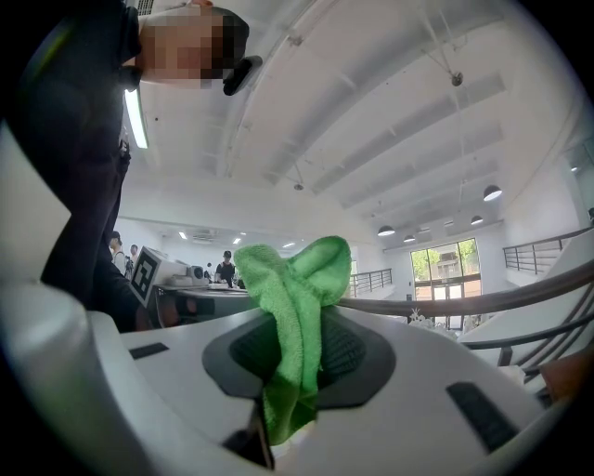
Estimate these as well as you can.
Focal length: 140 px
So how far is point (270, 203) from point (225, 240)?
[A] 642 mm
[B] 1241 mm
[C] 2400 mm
[C]
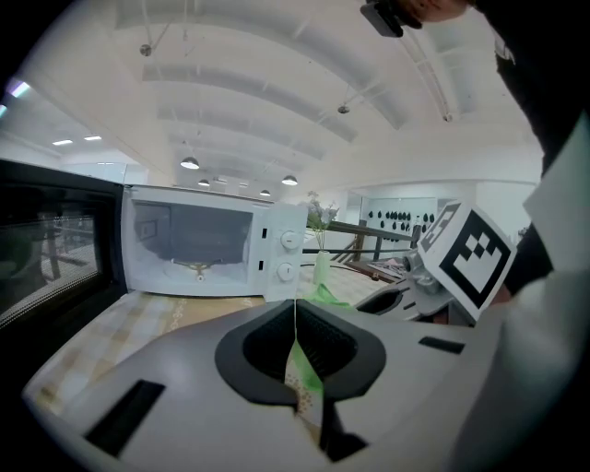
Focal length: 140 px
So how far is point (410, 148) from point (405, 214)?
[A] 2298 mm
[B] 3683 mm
[A]
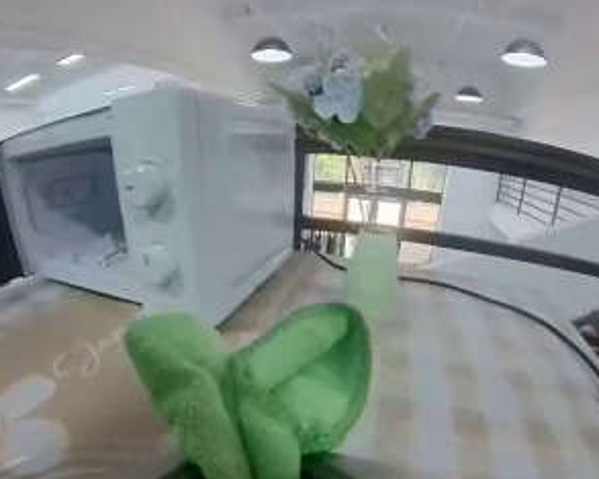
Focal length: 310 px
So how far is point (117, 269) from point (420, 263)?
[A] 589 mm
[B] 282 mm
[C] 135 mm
[A]
